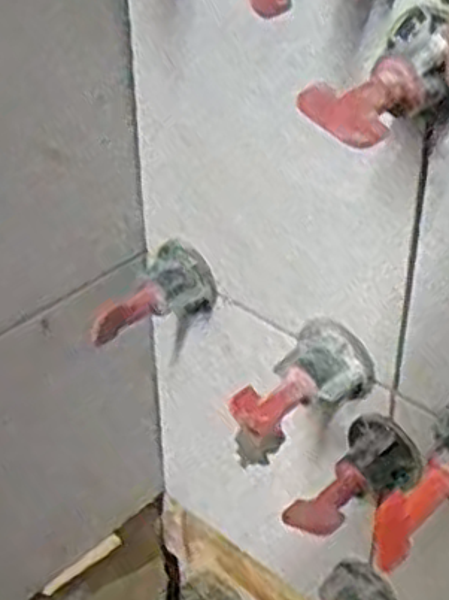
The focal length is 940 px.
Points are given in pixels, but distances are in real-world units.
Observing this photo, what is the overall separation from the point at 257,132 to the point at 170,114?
4.1 centimetres

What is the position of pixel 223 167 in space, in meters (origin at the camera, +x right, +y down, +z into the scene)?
(0.000, -0.048, 0.349)

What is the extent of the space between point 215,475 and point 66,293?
123 millimetres

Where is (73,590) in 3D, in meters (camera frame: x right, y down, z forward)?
(-0.074, 0.144, 0.464)

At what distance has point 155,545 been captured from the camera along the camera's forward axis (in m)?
0.505

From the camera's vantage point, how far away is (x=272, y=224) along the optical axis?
1.118ft

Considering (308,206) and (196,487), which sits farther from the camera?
(196,487)

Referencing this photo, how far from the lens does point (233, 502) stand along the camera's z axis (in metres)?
0.441

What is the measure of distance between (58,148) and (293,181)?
0.086 metres

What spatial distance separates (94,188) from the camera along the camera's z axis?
36.4 cm

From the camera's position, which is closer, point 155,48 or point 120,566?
point 155,48

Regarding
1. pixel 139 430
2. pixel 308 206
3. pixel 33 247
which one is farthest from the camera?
pixel 139 430

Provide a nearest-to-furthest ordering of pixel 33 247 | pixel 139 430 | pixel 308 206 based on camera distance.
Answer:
pixel 308 206
pixel 33 247
pixel 139 430

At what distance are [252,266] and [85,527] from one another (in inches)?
6.70

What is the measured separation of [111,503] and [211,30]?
0.236 metres

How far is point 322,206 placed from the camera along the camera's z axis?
31.9cm

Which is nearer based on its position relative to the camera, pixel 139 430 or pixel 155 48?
pixel 155 48

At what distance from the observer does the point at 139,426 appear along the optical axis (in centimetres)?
44.4

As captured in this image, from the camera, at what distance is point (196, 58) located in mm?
332

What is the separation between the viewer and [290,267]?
0.343m

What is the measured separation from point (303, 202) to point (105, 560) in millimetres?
236

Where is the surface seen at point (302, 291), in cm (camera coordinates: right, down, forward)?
(2.8, -0.3, 34.2)

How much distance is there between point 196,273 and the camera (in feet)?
1.211
